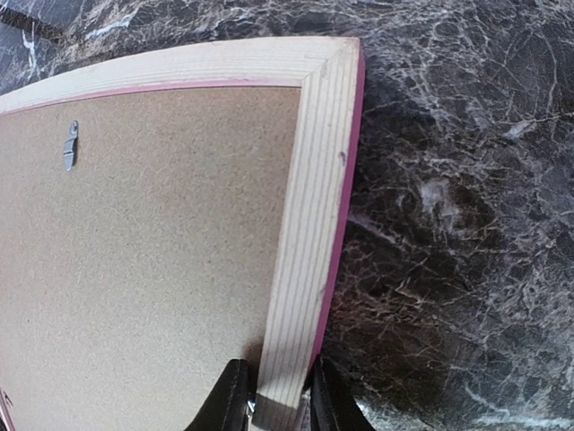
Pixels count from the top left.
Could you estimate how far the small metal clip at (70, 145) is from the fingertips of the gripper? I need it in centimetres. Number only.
14

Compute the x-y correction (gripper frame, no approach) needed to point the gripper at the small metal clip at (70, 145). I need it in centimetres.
left by 10 / up by 6

